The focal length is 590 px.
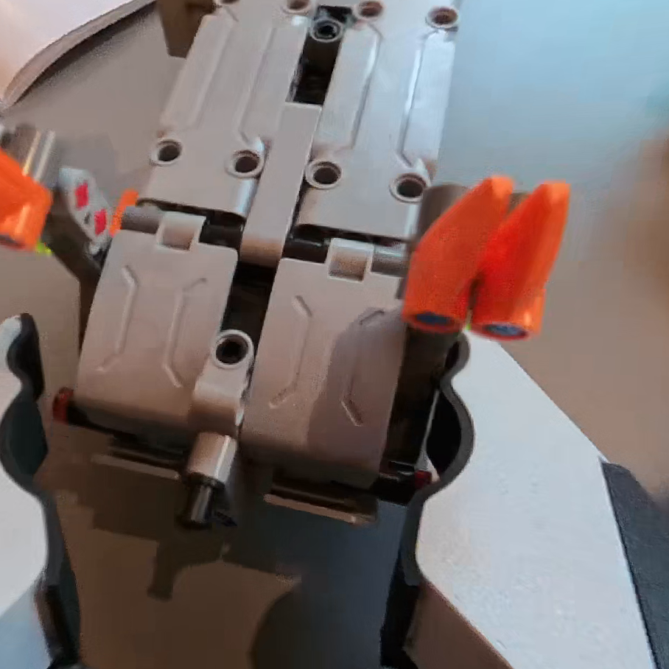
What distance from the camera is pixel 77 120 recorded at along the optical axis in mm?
208

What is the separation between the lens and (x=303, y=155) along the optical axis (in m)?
0.115

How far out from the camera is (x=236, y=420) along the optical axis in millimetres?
93

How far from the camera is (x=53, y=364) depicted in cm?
16.7

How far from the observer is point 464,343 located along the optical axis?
0.120 m

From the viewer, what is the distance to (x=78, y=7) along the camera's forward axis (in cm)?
21.8

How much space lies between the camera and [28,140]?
83 mm

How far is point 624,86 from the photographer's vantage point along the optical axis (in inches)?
8.80

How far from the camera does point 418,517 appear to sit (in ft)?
0.264
